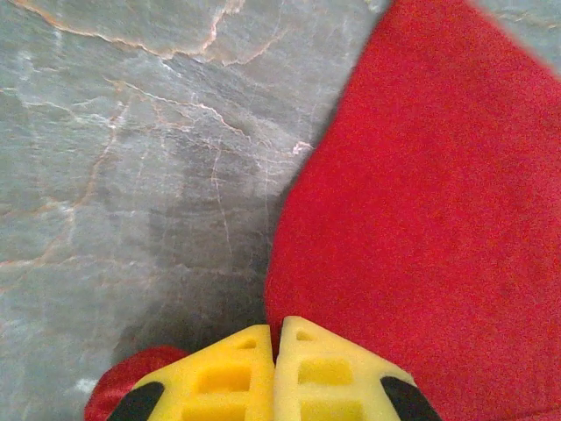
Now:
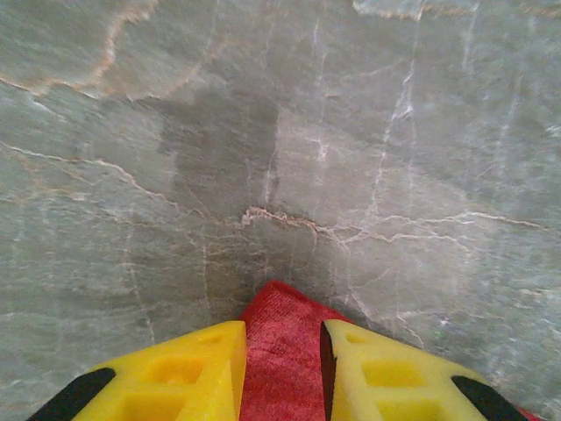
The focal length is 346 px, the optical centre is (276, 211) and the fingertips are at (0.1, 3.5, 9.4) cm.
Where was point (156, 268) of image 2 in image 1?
[233, 183]
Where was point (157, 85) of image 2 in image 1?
[241, 55]
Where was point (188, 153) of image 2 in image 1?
[259, 101]
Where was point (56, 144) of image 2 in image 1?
[174, 92]
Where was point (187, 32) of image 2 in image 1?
[262, 21]
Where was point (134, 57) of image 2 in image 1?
[228, 37]
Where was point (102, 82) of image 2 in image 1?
[207, 52]
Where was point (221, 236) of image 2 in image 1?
[278, 161]
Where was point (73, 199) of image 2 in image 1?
[182, 130]
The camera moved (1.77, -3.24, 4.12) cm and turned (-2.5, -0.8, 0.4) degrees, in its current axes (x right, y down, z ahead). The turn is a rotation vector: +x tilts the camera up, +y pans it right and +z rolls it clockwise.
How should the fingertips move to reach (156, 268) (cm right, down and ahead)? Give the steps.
In image 1: (233, 183)
Lens distortion: small
With the camera's turn undone = (233, 183) rotated by (2.5, 0.8, -0.4) degrees = (237, 168)
Disparity in y = 168 − 268 = -100 px
Pixels from centre = 168 − 211 = -43 px
Depth = (focal length × move down − pixels from centre × move ahead) / disparity = (346 × (-3.24) − (-43) × 4.12) / (-100) = (-1121.04 − (-177.16)) / (-100) = -943.88 / (-100) = 9.4 cm
Right of the camera = (x − centre x) × depth / focal length = (156 − 276) × 9.4 / 346 = -3.3 cm
Down from the camera = (y − centre y) × depth / focal length = (268 − 211) × 9.4 / 346 = 1.5 cm
Offset = (right, down, depth) − fingertips = (-3.3, 1.5, 9.4) − (0.1, 3.5, 9.4) = (-3.4, -2.0, 0.0) cm
Between the fingers? maybe
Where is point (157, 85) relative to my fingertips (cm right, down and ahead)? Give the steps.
In image 1: (241, 55)
Lens distortion: small
With the camera's turn undone = (241, 55) rotated by (2.5, 0.8, -0.4) degrees = (244, 37)
Disparity in x = 244 − 157 = 87 px
Pixels from centre = 244 − 276 = -32 px
Depth = (focal length × move right − pixels from centre × move ahead) / disparity = (346 × 1.77 − (-32) × 4.12) / 87 = (612.42 − (-131.84)) / 87 = 744.26 / 87 = 8.6 cm
Right of the camera = (x − centre x) × depth / focal length = (157 − 276) × 8.6 / 346 = -3.0 cm
Down from the camera = (y − centre y) × depth / focal length = (85 − 211) × 8.6 / 346 = -3.1 cm
Offset = (right, down, depth) − fingertips = (-3.0, -3.1, 8.6) − (0.1, 3.5, 9.4) = (-3.1, -6.6, -0.8) cm
Between the fingers? no
